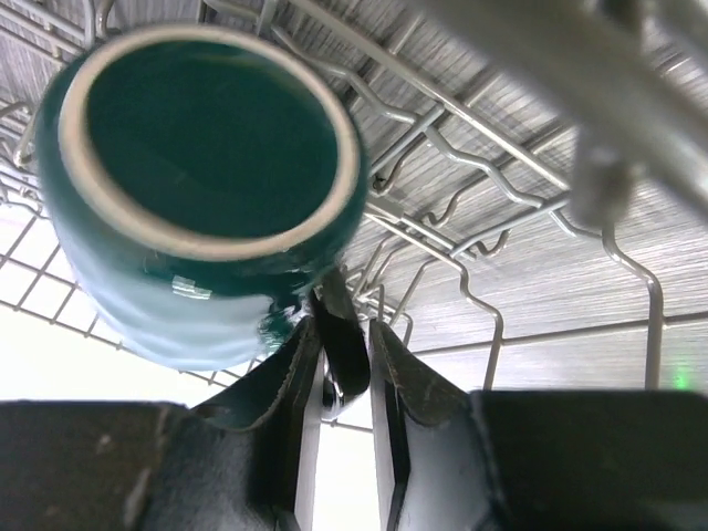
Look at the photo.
The distance from the camera to pixel x=27, y=343 is 15 in.
In this image, the depth of pixel x=481, y=100 is roughly 5 in.
The z-distance from the camera to pixel x=337, y=291 is 5 in.
Of the two, pixel x=662, y=240 and pixel x=596, y=439, the one nearest the camera is pixel x=596, y=439.
The range from the camera to pixel x=457, y=30 is 5 in.
The depth of pixel x=16, y=351 is 15 in.
Measured point to point, pixel x=337, y=291 and pixel x=16, y=351 are 15 in apart.
